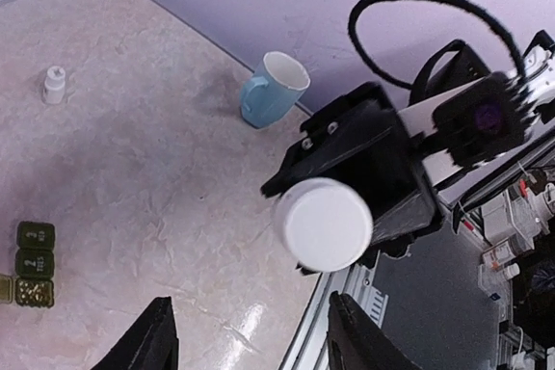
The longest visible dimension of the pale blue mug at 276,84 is 4.9 in.
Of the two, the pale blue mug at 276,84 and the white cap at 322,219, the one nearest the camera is the white cap.
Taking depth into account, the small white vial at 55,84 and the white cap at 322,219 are 16.2 in apart.
